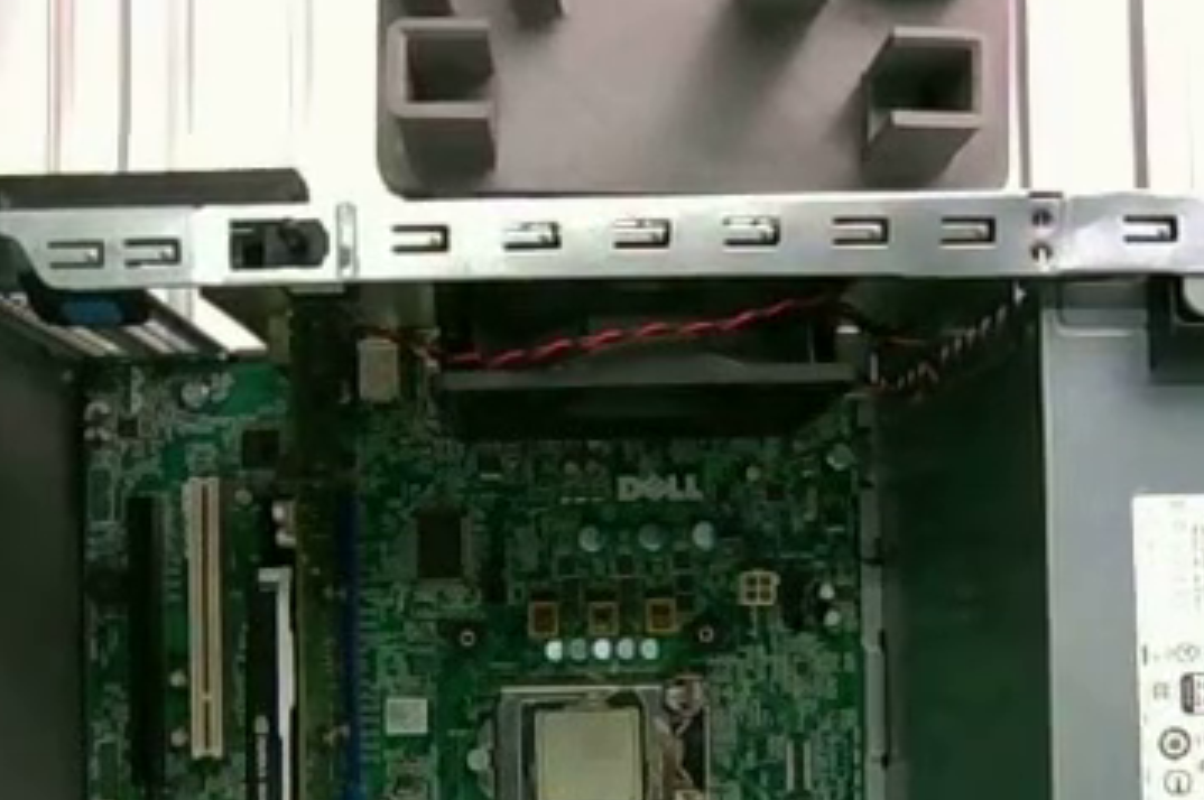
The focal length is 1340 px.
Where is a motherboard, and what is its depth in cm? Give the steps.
Location: (448, 700)
Edge pixels: (90, 734), (861, 729)
Size in the image = sqrt((861 - 90)**2 + (734 - 729)**2) = 771 px
Actual size ~ 24.3 cm
Depth = focal length * actual size / size in the image = 1340 * 24.3 / 771 = 42.2 cm
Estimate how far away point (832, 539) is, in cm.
42.6
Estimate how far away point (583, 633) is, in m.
0.422
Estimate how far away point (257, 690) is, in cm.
35.0
